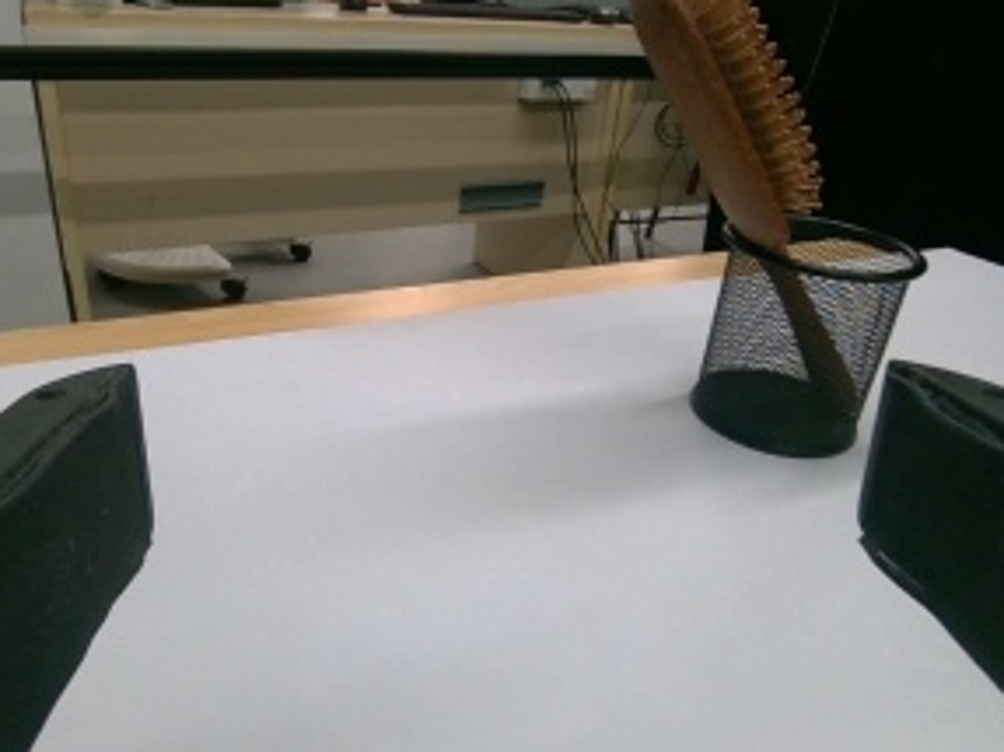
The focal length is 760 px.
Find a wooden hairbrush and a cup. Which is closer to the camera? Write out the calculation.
Wooden hairbrush: pixel (704, 43), depth ≈ 29.6 cm
Cup: pixel (809, 295), depth ≈ 33.6 cm
Compare the depths: 29.6 < 33.6
Answer: wooden hairbrush
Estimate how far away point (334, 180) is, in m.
1.546
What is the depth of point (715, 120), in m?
0.308
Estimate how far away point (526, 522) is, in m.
0.317
